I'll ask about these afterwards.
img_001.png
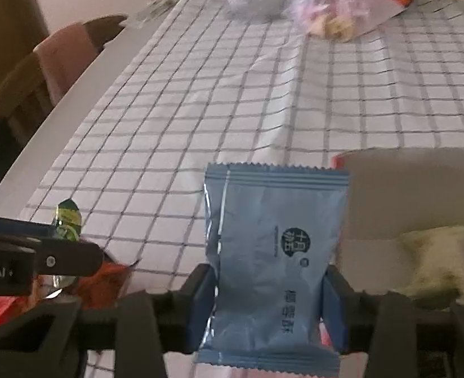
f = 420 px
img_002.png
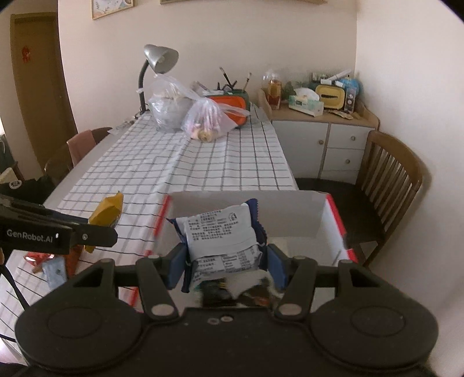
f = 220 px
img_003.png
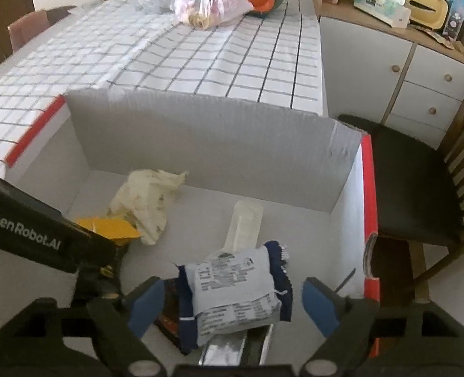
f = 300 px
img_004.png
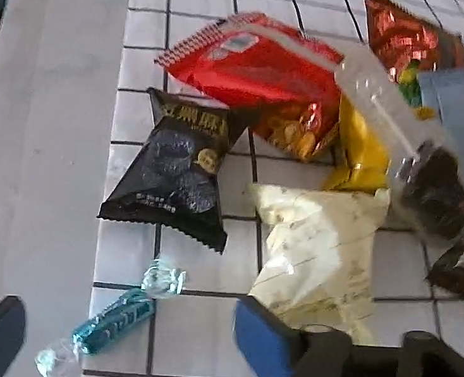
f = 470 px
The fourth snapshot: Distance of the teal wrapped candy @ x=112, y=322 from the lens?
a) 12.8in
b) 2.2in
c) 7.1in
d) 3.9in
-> c
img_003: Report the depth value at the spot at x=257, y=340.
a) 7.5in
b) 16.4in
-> a
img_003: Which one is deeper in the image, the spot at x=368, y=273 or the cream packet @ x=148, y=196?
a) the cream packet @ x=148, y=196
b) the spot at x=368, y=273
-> a
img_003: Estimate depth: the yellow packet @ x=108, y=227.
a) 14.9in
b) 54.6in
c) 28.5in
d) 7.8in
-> d
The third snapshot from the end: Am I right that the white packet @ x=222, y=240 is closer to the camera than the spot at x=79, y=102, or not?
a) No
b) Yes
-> b
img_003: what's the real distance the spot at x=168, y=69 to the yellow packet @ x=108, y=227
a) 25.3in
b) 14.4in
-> b
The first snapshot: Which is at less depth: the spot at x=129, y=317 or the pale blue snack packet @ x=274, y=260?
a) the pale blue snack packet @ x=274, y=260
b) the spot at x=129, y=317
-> b
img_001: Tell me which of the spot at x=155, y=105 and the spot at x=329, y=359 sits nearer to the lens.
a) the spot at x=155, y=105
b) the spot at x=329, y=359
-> b
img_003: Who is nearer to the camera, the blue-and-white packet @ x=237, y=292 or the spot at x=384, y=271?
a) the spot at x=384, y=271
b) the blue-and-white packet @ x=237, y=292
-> b
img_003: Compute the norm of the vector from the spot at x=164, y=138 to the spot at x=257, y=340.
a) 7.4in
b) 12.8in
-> a
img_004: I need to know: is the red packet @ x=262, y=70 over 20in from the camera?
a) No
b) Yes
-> a
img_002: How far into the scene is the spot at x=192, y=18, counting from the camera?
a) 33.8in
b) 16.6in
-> a
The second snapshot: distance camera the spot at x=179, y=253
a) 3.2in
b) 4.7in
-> b
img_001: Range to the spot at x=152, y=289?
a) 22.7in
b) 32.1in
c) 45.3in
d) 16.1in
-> d
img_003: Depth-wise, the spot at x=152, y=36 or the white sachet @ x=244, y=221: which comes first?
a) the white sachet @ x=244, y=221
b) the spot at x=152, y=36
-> a
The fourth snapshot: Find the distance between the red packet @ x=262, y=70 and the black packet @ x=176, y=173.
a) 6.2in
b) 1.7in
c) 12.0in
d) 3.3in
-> d
